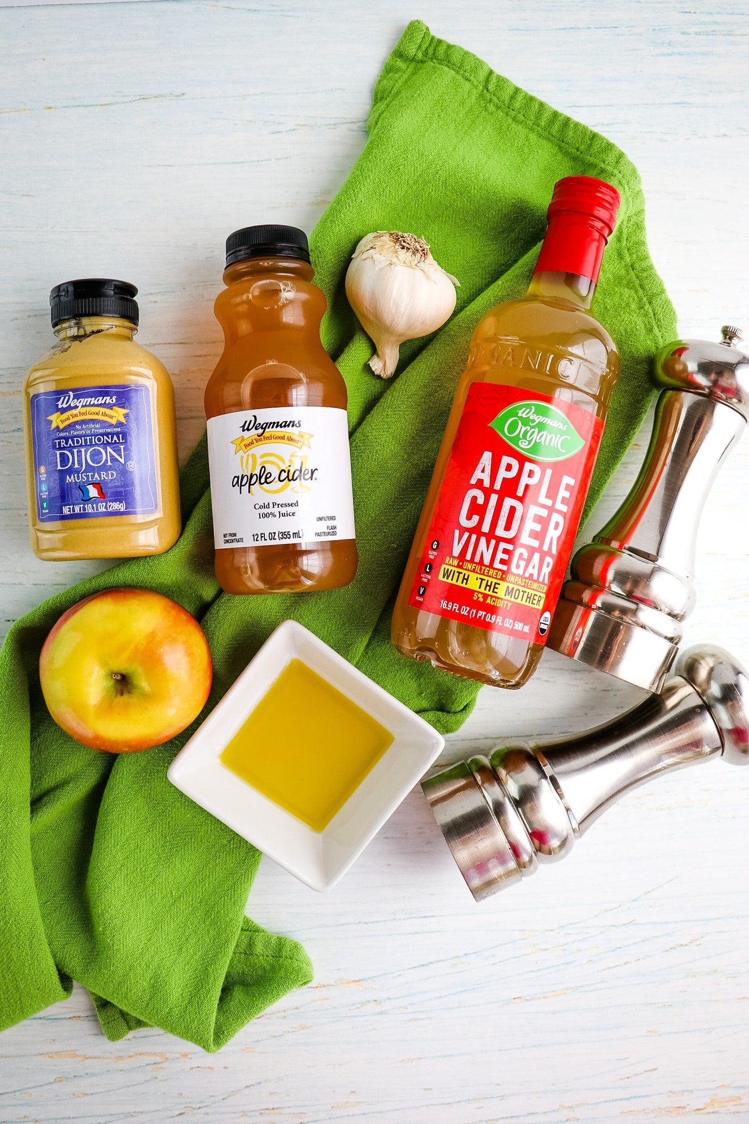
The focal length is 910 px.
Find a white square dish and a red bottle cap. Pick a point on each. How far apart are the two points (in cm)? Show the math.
White square dish: pixel (271, 816), depth ≈ 43.3 cm
Red bottle cap: pixel (578, 226), depth ≈ 38.8 cm
Difference across the image ≈ 29.9 cm
Depth difference = 43.3 - 38.8 = 4.5 cm
Straight-line distance = √(difference across the image² + depth difference²) = √(29.9² + 4.5²) = 30.2 cm
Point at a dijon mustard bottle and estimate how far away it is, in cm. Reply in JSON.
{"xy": [100, 433], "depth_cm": 40.1}
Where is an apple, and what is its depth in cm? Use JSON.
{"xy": [125, 670], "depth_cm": 40.3}
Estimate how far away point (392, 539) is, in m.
0.45
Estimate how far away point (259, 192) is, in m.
0.46
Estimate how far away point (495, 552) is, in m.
0.39
